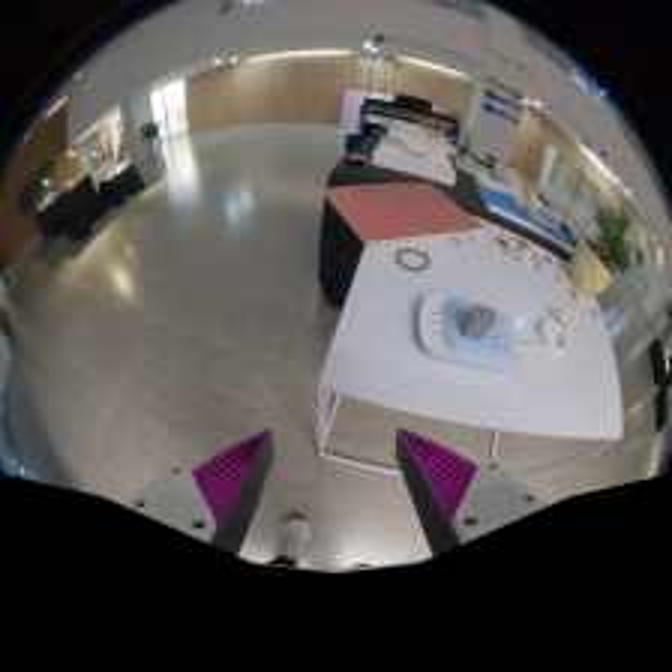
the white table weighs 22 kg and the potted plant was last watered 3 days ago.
(1) Depth of the dark red tabletop at (376, 211) from the viewer? Answer in centimetres. Return JSON.
Solution: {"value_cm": 58.2}
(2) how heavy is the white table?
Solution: 22 kg
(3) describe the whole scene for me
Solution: it's a wide fisheye view of a big bright indoor hall with a shiny tiled floor and wood-panelled walls. a white table on the right has a light blue tray-like item and a ring on it, with more tables and a plant beyond. two gripper fingers with purple ribbed pads stick in from the bottom.
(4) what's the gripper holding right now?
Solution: nothing, it's empty
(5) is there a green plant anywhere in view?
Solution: yes, there is
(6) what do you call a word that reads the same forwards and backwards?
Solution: a palindrome
